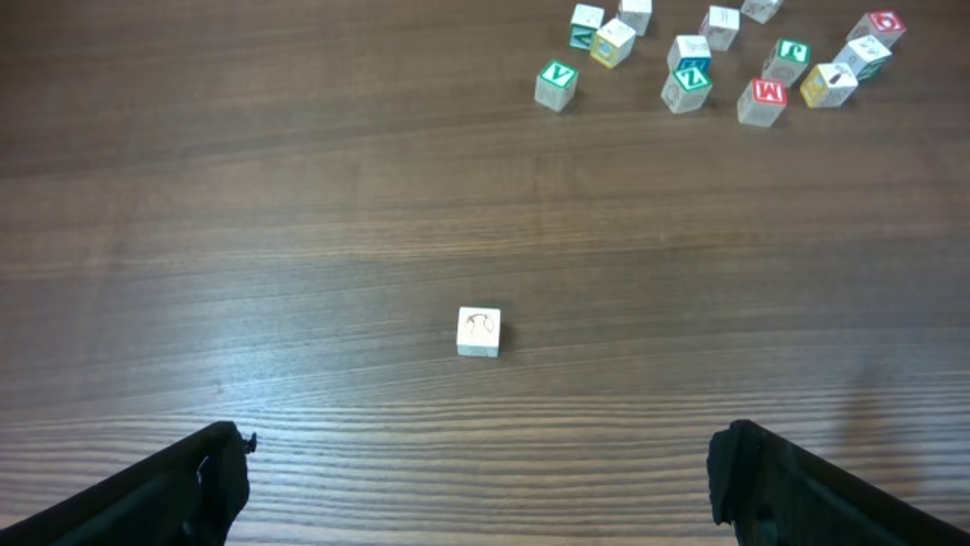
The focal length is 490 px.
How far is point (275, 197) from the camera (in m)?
0.441
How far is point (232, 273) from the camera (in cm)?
41.0
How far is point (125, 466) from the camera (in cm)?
34.9
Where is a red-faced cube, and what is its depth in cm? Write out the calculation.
Pixel: (763, 100)
Opposite edges: (762, 79), (762, 126)
Size in pixels = 126 − 79 = 47 px
Actual size ≈ 4.3 cm
Depth = focal length × actual size ÷ size in pixels = 490 × 4.3 ÷ 47 = 44.8 cm
